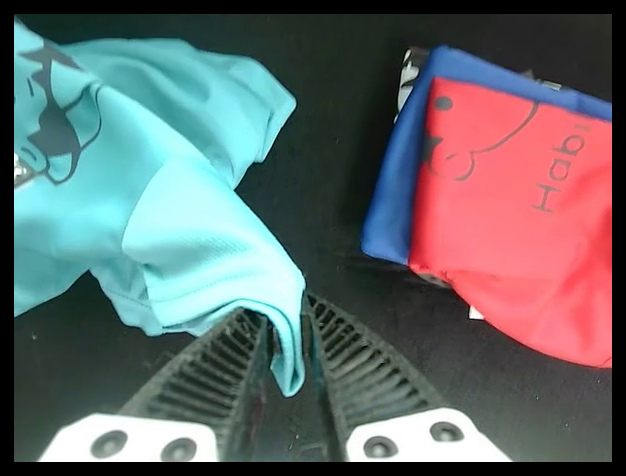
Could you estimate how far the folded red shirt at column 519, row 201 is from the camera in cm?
Roughly 24.3 cm.

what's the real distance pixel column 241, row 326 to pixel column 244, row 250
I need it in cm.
Roughly 2.5 cm.

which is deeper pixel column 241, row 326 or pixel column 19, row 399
Pixel column 19, row 399.

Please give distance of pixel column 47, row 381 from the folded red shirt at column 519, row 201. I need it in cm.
Roughly 31.2 cm.

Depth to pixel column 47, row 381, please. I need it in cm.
Roughly 27.5 cm.

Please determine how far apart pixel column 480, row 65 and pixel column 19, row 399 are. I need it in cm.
Roughly 35.8 cm.

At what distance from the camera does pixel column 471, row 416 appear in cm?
Roughly 29.9 cm.

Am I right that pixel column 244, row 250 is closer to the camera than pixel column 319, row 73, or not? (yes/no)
Yes.

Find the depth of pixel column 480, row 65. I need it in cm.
Roughly 26.0 cm.

